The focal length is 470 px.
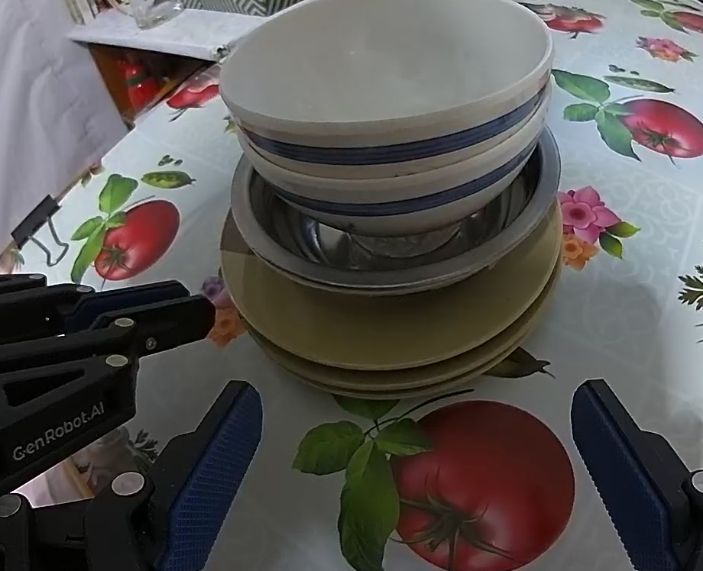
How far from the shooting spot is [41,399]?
0.098 m

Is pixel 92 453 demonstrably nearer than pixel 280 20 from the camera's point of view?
No

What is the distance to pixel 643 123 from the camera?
250 mm

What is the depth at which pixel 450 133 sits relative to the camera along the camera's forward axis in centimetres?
10.9

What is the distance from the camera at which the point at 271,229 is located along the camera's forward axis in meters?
0.172

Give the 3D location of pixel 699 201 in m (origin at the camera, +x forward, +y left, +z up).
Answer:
(0.204, -0.190, 0.045)

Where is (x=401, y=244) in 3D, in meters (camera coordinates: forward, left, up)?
(0.157, -0.017, 0.014)

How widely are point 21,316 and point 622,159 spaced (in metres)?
0.310

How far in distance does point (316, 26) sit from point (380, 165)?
0.304ft

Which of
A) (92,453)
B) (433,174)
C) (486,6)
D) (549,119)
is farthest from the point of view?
(549,119)

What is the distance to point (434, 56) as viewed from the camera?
16.7cm

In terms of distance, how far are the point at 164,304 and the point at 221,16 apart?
52.9 cm

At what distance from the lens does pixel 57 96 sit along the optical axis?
0.898 m

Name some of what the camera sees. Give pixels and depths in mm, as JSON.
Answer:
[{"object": "steel bowl", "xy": [400, 250], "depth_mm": 159}]

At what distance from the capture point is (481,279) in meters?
0.171

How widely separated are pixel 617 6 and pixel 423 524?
1.668 feet

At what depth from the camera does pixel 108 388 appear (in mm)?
117

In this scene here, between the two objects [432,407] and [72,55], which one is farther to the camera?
[72,55]
